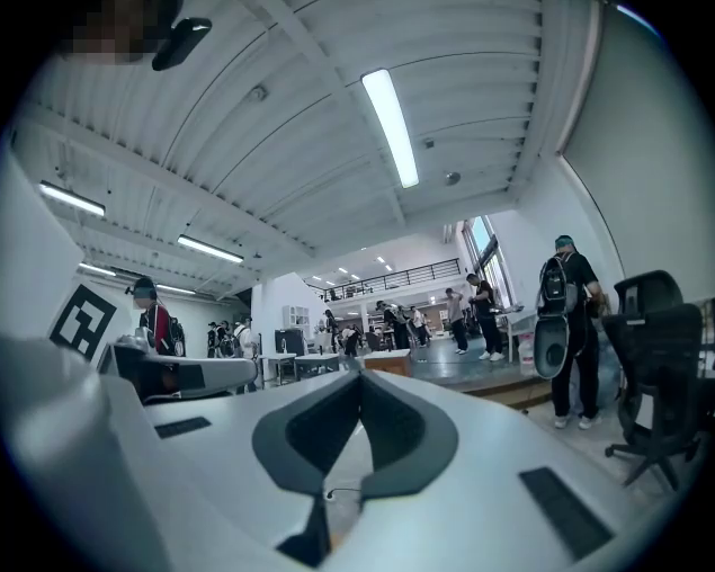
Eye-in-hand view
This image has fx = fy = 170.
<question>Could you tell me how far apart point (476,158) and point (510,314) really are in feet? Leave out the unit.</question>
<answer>7.2</answer>
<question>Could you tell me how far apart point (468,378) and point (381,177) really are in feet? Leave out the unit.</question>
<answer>9.3</answer>
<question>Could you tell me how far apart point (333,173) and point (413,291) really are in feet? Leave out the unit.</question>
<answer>12.8</answer>
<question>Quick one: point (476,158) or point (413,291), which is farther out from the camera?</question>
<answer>point (413,291)</answer>
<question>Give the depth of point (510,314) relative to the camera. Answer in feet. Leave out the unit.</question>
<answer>6.5</answer>
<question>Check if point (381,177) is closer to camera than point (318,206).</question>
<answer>yes</answer>
